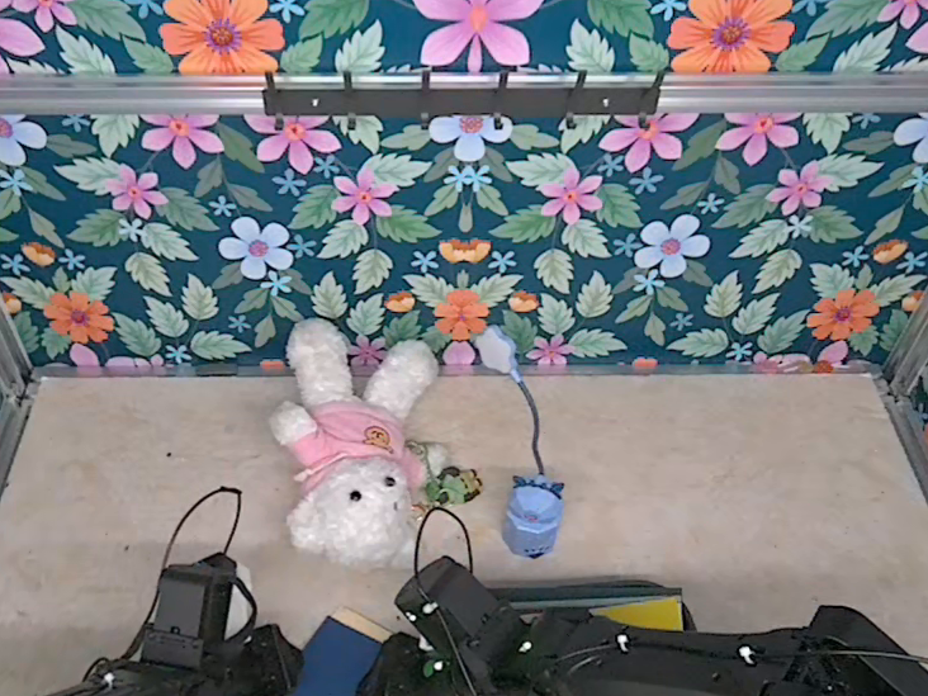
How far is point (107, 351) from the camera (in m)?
1.240
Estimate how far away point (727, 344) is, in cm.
124.0
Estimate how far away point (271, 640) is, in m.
0.849
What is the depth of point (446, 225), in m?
1.091
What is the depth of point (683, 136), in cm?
101.1
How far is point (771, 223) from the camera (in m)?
1.096
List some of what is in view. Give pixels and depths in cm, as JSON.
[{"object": "blue cat desk lamp", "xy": [534, 510], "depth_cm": 98.6}, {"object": "white plush bunny toy", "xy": [358, 472], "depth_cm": 99.0}, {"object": "dark teal storage box", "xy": [580, 604], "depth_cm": 92.3}, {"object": "small green flower toy", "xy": [459, 487], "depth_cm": 108.5}]
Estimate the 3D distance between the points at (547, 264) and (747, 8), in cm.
35.0
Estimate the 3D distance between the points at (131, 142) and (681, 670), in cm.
79.1
